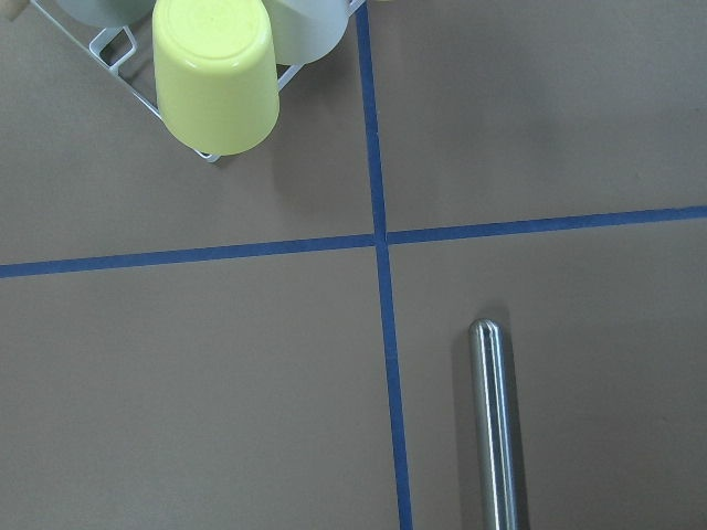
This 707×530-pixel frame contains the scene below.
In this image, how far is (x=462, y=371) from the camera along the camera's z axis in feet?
1.309

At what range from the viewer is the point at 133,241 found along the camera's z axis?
406 millimetres

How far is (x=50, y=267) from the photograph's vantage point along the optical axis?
40.6 cm

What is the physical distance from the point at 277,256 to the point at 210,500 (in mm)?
196

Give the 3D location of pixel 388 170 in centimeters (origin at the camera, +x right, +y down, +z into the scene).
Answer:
(2.7, -7.7, 40.5)

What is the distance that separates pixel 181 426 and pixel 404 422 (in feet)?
0.569

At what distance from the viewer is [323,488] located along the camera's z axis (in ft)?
1.303

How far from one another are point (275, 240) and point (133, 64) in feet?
0.592

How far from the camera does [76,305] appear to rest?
404 millimetres

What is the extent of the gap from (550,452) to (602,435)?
0.138 feet

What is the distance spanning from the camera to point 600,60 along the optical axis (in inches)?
15.98

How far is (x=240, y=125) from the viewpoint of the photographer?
296 millimetres

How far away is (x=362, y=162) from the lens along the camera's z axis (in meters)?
0.406

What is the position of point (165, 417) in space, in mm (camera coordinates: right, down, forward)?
(-147, 117, 400)

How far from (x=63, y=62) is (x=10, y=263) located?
16.7cm

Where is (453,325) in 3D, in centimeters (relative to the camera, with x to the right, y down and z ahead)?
(7.7, 4.5, 40.0)

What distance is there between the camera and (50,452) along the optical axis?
15.77 inches

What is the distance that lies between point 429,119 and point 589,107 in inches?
4.98
